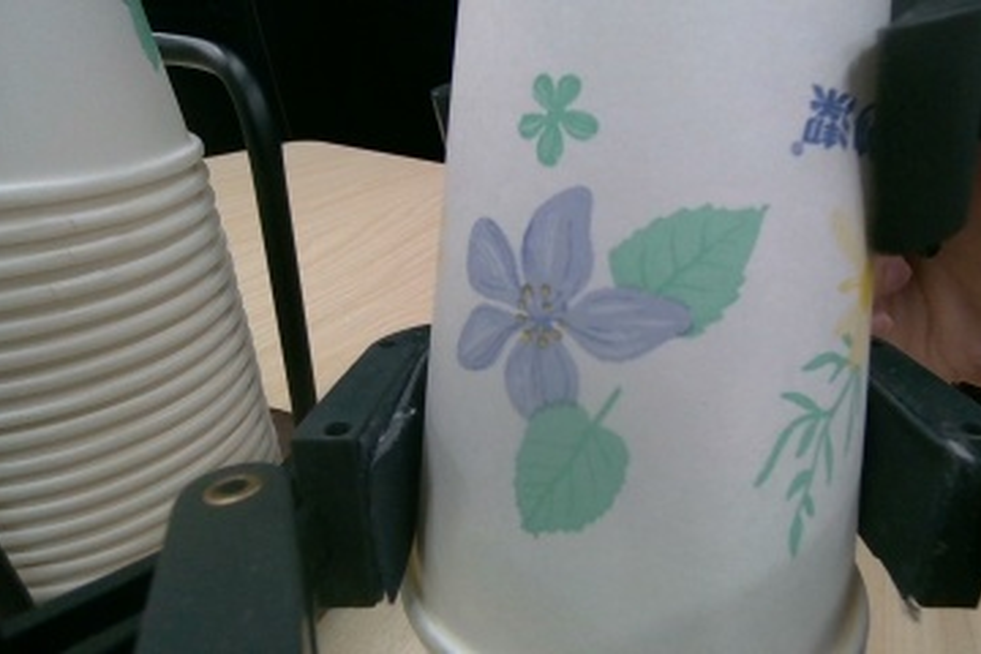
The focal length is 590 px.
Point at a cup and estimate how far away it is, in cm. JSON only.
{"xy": [649, 328], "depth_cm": 5.1}
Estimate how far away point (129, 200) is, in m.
0.107
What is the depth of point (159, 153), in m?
0.112
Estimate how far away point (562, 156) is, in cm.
5.2
